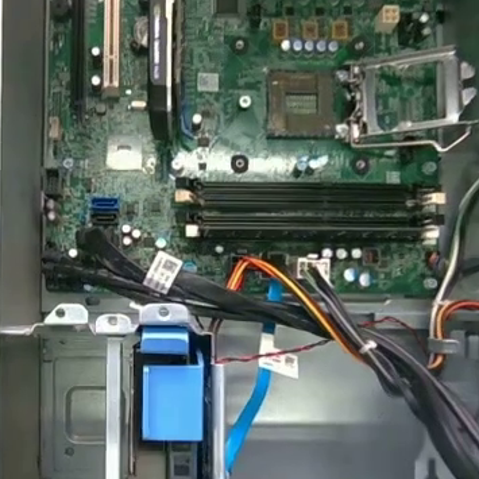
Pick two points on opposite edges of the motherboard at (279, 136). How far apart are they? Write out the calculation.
Real span: about 22.7 cm
Opposite edges: (46, 136), (416, 136)
Apparent span = 416 - 46 = 370 px
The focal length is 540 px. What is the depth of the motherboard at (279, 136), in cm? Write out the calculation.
Depth = focal length * real span / apparent span = 540 * 22.7 / 370 = 33.1 cm
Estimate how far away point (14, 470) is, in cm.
27.5
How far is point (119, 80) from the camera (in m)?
0.33
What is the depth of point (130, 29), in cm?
33.5
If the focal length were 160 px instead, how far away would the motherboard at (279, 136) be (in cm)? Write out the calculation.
Depth = focal length * real span / apparent span = 160 * 22.7 / 370 = 9.8 cm
